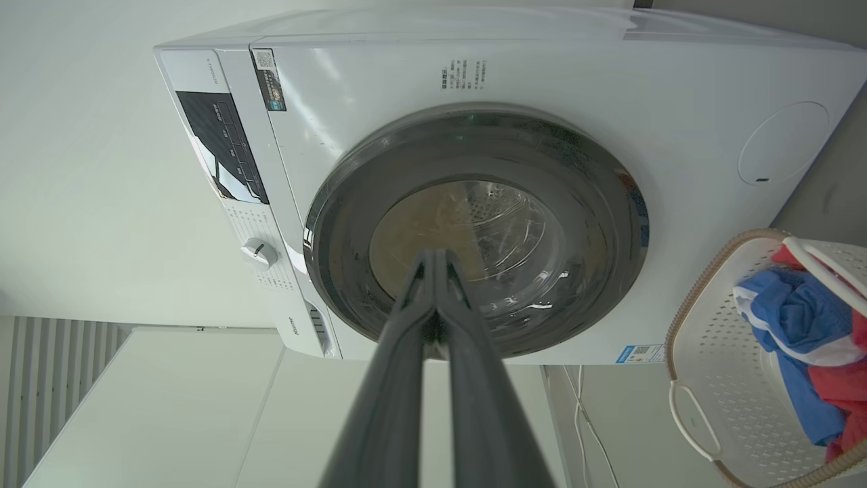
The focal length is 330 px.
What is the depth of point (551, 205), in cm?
44.6
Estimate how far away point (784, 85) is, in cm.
35.7
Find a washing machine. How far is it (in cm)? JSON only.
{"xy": [558, 141], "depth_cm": 36.0}
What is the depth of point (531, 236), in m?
0.530
